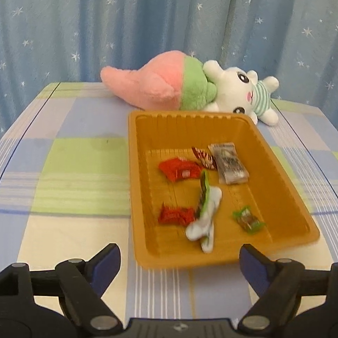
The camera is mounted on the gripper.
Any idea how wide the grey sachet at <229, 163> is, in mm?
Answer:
42
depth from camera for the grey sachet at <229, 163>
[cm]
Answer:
41.1
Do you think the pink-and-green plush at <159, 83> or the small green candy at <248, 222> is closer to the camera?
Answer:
small green candy
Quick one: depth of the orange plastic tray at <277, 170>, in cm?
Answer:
35.2
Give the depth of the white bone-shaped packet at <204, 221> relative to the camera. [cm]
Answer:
32.6
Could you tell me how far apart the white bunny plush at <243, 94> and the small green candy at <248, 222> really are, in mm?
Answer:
277
